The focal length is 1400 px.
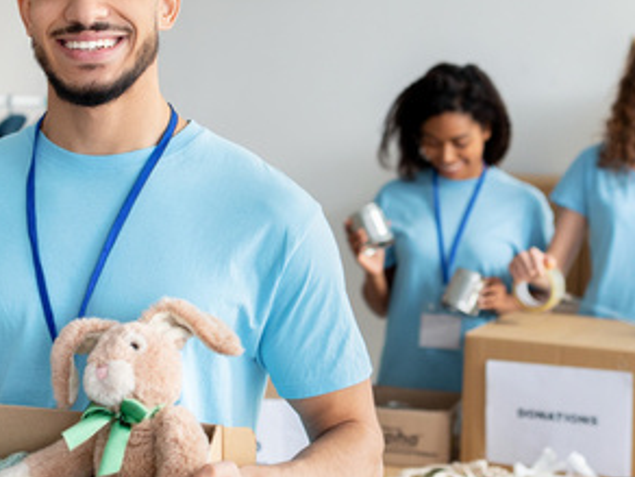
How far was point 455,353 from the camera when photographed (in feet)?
9.93

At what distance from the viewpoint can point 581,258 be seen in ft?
14.6

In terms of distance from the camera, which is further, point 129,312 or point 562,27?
point 562,27

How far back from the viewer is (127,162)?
1464 millimetres

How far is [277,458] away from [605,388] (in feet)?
1.96

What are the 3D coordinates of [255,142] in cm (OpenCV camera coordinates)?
(-24, -36, 531)

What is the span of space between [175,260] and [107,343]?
160 millimetres

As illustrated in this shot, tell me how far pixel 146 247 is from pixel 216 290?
8 cm

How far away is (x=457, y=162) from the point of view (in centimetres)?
321

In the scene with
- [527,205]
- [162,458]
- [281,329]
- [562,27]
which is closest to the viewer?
[162,458]

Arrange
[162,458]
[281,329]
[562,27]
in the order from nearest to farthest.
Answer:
[162,458] → [281,329] → [562,27]

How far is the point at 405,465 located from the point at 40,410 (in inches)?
56.6

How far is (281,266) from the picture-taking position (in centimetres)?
143

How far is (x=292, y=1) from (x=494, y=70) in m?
0.82

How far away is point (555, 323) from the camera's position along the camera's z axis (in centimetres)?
271

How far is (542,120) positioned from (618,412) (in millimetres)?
2525

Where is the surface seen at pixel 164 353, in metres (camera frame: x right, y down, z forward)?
(-0.14, 0.11, 1.29)

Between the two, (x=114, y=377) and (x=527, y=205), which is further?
(x=527, y=205)

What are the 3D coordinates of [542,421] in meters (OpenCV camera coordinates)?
(0.40, 0.33, 2.54)

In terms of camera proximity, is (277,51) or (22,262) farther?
(277,51)

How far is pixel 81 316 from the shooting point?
4.57ft

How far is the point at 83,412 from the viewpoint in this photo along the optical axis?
1284mm

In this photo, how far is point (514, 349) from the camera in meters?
2.55
